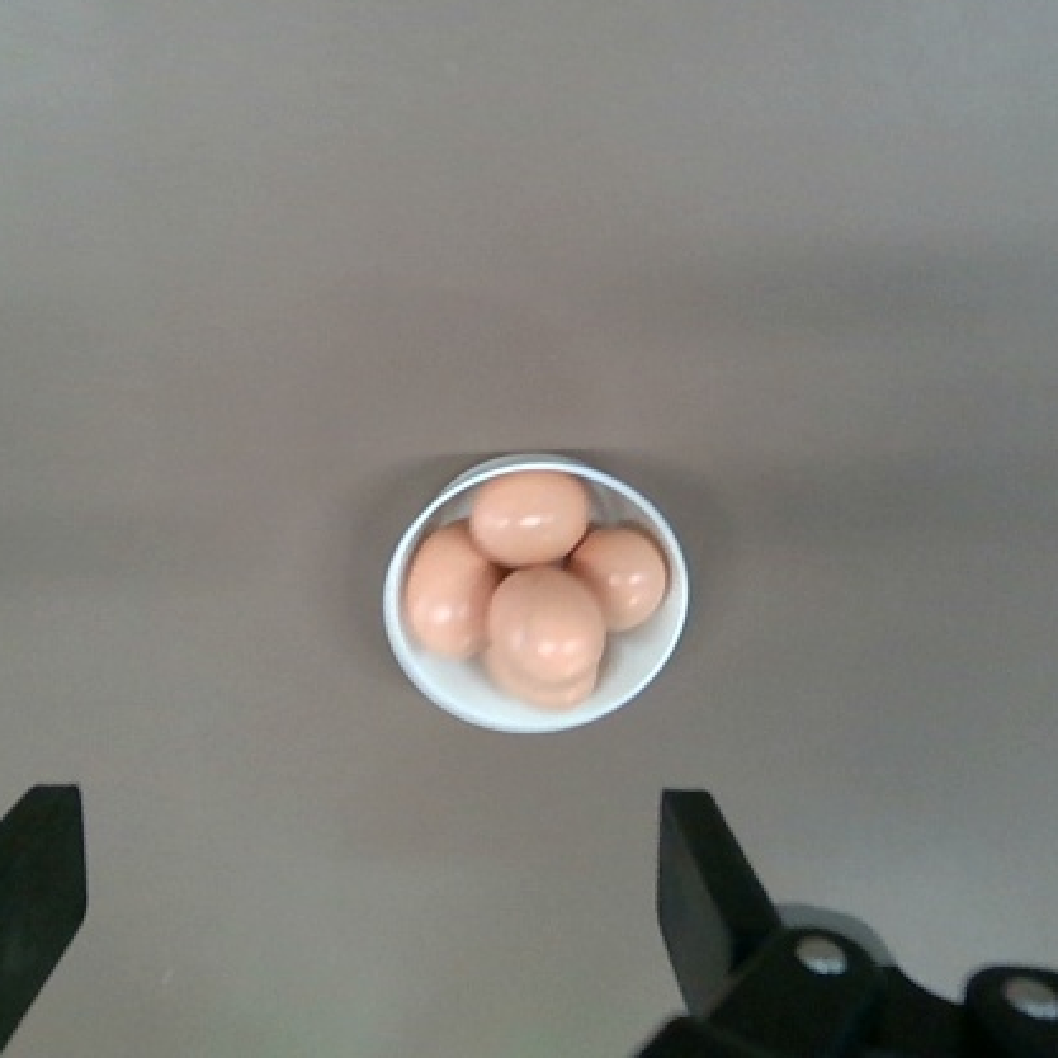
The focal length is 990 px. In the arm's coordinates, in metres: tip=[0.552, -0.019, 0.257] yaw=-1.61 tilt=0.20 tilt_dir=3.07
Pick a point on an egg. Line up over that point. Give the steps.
Egg: pixel (531, 513)
Going straight down, the gripper lands at: (415, 402)
Gap right in the picture ≈ 0.045 m
Gap up in the picture ≈ -0.034 m
Picture right, in the arm's axes = (cos(yaw), sin(yaw)) = (cos(-1.61), sin(-1.61)) = (-0.039, -0.999)
Picture up, in the arm's axes = (-sin(yaw), cos(yaw)) = (0.999, -0.039)
Move = gap right · picture right + gap up · picture up = 0.045 · (-0.039, -0.999) + (-0.034) · (0.999, -0.039) = (-0.036, -0.044) m
New position = tip + move = (0.552, -0.019) + (-0.036, -0.044) = (0.516, -0.063) m
Length of the move = √((-0.036)² + (-0.044)²) = 0.057 m
Lined up to begin with (within 0.02 m)? 0.057 ≥ 0.02, so no
